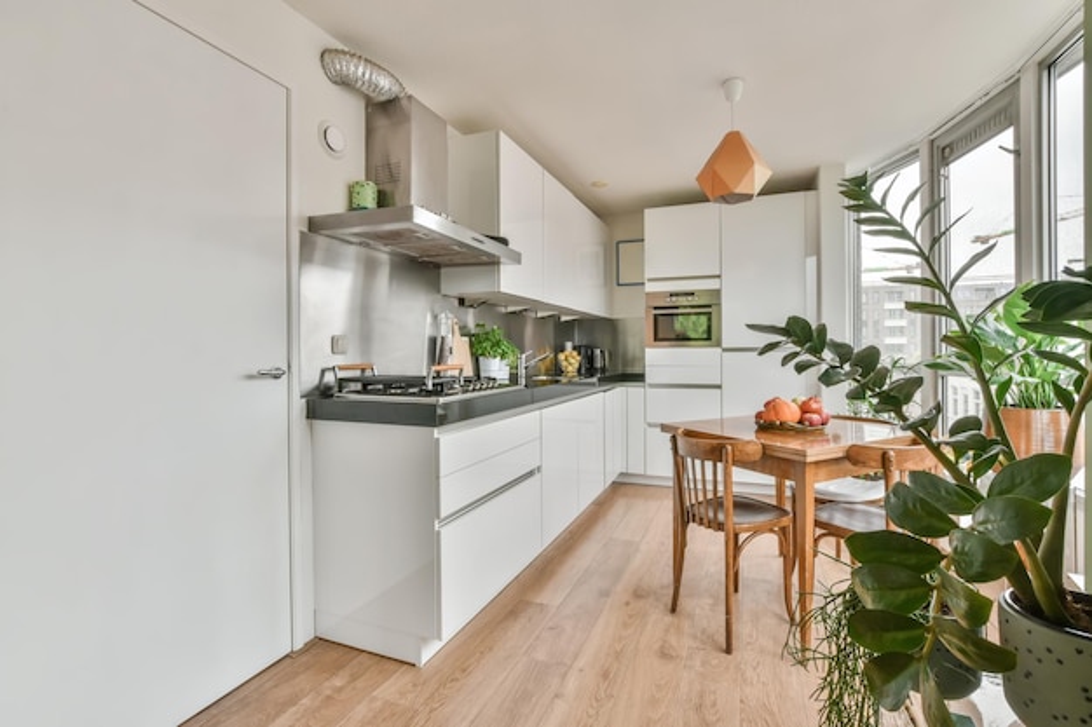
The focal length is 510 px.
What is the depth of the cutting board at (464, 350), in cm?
305.2
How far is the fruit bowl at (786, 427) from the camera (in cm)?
223.0
